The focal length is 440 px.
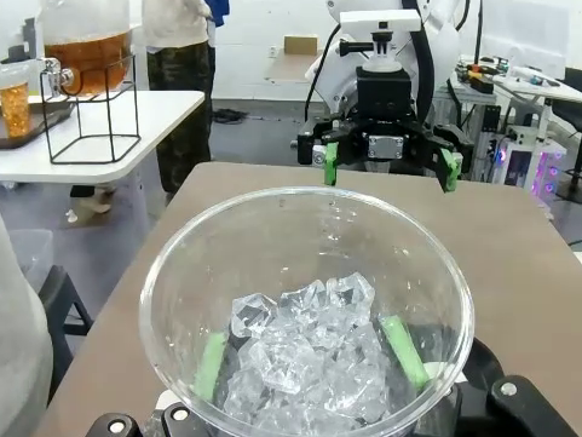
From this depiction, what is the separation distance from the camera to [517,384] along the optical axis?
0.310ft

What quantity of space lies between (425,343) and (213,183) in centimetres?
56.7

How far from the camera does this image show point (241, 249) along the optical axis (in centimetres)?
14.1

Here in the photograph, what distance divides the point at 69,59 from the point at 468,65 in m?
2.13

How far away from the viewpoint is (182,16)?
1843mm

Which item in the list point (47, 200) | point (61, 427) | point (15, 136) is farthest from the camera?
point (47, 200)

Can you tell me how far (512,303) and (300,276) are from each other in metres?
0.37

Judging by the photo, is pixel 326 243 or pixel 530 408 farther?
pixel 326 243

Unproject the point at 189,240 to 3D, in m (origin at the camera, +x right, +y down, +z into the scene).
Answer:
(-0.030, 0.006, 0.124)

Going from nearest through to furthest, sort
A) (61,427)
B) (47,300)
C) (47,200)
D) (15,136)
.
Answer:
(61,427) < (15,136) < (47,300) < (47,200)

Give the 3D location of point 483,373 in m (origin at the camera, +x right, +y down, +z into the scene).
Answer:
(0.168, 0.137, 0.342)

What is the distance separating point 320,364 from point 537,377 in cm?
32.6

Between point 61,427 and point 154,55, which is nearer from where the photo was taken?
point 61,427

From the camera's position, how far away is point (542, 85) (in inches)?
75.99

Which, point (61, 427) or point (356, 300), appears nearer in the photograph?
point (356, 300)

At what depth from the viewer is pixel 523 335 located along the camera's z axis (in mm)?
383

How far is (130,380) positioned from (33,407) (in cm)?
13.2

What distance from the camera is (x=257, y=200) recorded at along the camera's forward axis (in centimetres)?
13.8

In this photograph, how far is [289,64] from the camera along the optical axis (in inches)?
83.62

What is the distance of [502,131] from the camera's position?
7.097 ft

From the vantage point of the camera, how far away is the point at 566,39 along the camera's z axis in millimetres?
1557

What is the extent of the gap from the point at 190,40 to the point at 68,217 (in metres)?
1.14

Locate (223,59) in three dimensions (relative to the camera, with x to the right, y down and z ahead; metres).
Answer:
(-0.575, -1.323, 3.460)
